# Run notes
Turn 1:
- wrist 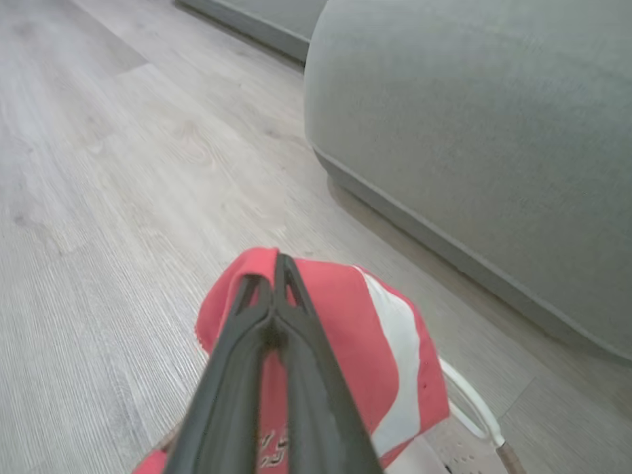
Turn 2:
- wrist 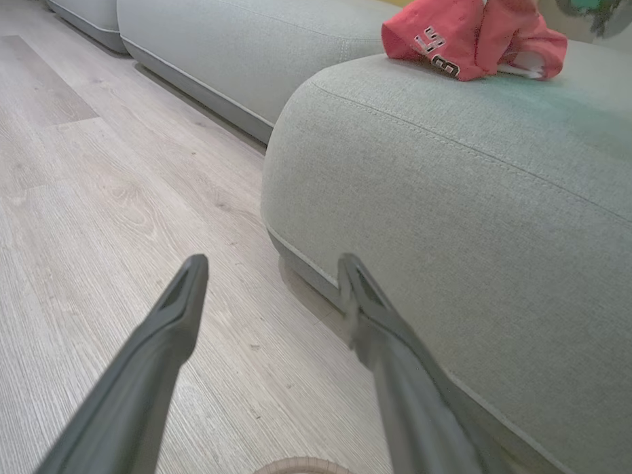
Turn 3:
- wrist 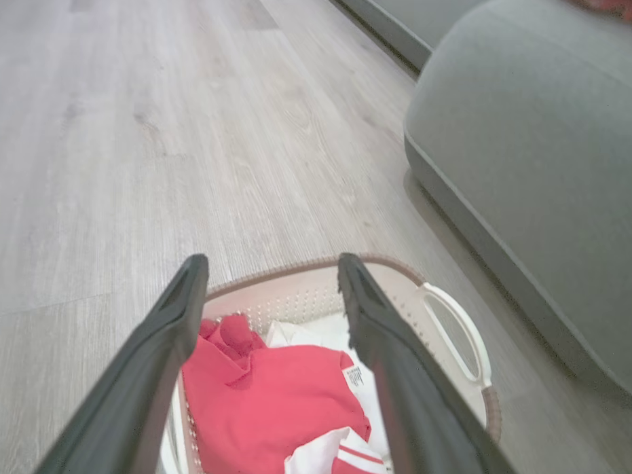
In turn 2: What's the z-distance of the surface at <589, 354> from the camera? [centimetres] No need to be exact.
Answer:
29
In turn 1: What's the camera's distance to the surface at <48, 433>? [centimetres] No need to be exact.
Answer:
40
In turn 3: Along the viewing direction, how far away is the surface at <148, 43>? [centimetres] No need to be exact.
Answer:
98
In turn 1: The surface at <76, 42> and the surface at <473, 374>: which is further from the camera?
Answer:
surface at <76, 42>
